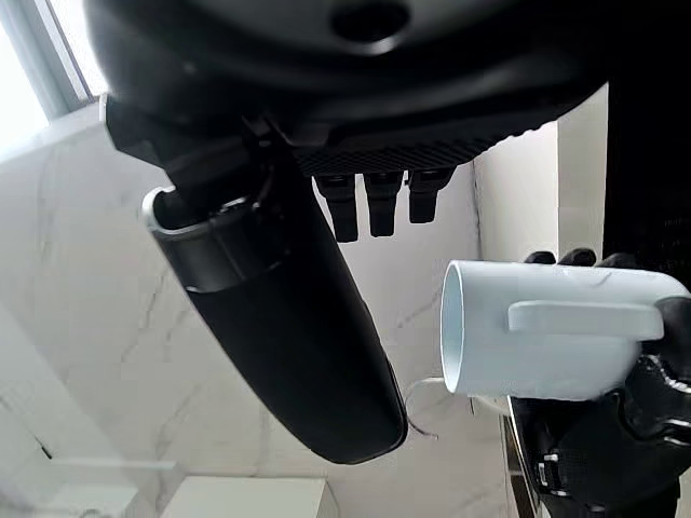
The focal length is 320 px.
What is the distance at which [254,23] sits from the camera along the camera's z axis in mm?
42

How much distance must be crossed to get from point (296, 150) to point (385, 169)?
0.028 meters

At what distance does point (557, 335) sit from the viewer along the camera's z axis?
16.3 cm

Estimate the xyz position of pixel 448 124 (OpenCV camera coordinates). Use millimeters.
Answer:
(20, -27, 61)

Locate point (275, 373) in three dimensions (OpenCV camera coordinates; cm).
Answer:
(-1.4, 2.2, 6.8)

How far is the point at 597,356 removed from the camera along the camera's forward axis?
0.161 m

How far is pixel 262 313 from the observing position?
0.062m

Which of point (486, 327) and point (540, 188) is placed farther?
point (540, 188)

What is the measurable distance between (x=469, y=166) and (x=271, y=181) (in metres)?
0.753

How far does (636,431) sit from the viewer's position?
0.504ft

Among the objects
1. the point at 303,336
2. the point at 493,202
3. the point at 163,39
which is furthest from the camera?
the point at 493,202

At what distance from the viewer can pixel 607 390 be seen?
6.54 inches

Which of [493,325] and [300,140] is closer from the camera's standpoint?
[300,140]

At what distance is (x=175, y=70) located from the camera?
4.6cm

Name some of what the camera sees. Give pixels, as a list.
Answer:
- mug (539, 340)

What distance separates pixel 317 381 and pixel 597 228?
0.315 m

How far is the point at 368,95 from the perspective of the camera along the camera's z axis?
5.2 centimetres

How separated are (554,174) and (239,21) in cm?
31.9
